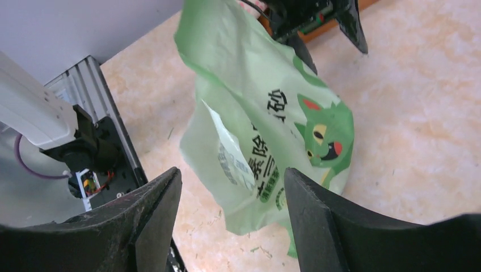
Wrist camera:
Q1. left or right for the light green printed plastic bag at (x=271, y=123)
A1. Right.

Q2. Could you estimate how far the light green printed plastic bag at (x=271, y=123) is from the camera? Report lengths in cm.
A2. Around 28.4 cm.

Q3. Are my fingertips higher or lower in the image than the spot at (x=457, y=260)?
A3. Higher.

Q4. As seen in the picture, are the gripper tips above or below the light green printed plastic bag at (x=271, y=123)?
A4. Below.

